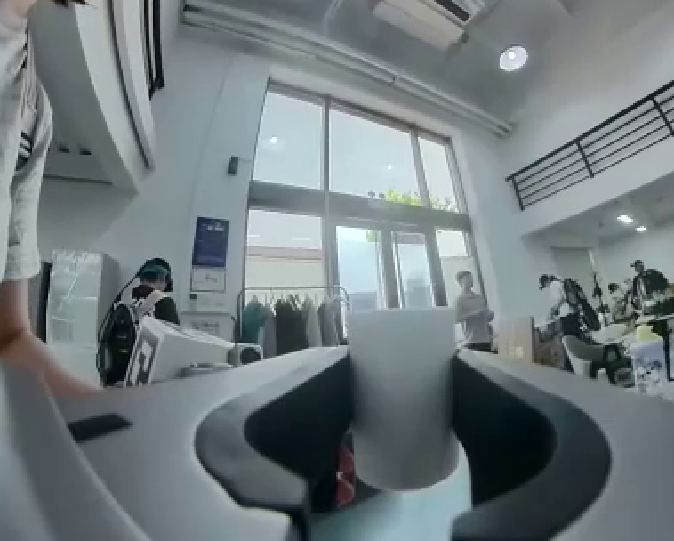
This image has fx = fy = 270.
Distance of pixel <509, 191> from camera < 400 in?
yes
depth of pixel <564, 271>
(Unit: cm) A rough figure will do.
roughly 457 cm
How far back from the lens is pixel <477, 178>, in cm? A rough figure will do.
roughly 413 cm
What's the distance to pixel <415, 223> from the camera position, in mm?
roughly 3732 mm
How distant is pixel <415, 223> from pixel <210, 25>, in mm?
roughly 3937 mm
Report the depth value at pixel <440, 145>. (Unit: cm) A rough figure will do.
roughly 448 cm
